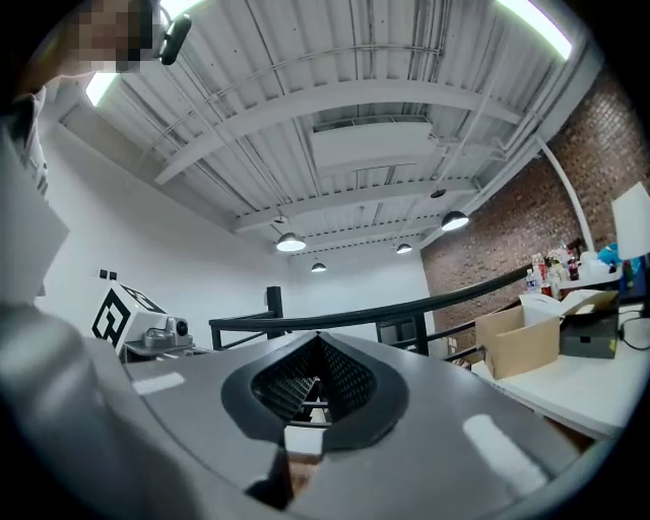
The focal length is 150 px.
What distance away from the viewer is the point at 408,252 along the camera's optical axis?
19.217 ft

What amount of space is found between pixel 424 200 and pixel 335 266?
396.2cm

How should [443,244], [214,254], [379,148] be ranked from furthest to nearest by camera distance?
[443,244] > [214,254] > [379,148]

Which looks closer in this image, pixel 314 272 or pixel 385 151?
pixel 385 151

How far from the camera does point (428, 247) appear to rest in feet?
17.52

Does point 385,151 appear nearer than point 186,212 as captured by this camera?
Yes

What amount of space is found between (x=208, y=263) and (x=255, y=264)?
61.62 inches

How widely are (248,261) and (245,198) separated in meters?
1.62

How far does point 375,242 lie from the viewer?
20.258 feet

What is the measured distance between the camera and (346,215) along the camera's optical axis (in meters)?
3.90

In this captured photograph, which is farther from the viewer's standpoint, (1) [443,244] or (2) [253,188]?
(1) [443,244]

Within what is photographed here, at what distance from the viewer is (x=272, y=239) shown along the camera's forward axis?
4.82m

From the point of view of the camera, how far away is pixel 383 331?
5.60 meters

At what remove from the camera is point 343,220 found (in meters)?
4.14

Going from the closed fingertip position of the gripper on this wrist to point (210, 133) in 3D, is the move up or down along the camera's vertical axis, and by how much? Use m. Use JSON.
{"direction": "up", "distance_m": 1.382}

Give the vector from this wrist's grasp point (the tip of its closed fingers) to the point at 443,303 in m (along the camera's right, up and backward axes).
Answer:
(0.741, -0.226, -0.652)

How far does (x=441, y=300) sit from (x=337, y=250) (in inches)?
221.59

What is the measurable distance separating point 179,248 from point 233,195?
1.32 metres

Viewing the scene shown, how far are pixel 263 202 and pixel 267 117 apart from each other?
1.94 meters

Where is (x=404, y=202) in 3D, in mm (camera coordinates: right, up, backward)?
(2112, 1363, -3476)

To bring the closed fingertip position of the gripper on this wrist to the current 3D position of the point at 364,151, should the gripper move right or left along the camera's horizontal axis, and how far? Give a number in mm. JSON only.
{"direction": "right", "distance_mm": 545}

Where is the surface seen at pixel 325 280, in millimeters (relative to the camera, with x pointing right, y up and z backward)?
(187, -972, -6119)

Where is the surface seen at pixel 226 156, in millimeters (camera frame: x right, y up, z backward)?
(-1327, 1414, -1753)

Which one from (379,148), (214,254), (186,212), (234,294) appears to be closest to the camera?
(379,148)

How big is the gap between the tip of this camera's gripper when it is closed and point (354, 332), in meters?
6.27

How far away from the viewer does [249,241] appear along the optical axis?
150.17 inches

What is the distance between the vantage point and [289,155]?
1.98 meters
